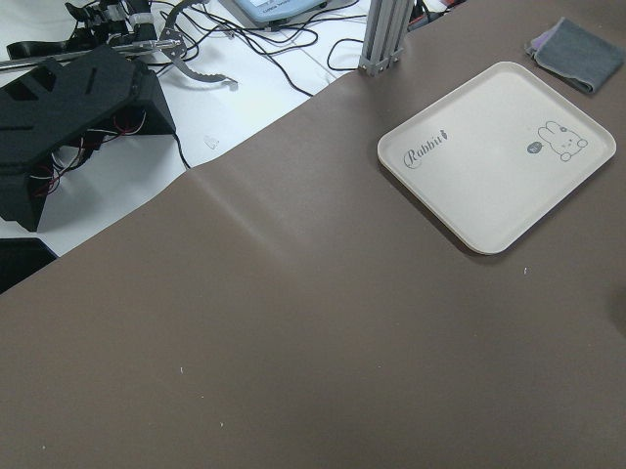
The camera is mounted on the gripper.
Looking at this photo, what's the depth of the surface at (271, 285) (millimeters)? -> 537mm
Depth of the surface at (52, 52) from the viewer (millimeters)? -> 765mm
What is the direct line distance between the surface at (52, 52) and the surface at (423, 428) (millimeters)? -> 809mm
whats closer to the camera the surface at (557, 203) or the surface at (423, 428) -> the surface at (423, 428)
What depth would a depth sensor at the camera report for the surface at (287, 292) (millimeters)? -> 535mm
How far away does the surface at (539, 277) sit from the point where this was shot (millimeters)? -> 562mm
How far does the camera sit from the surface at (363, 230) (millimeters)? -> 579mm
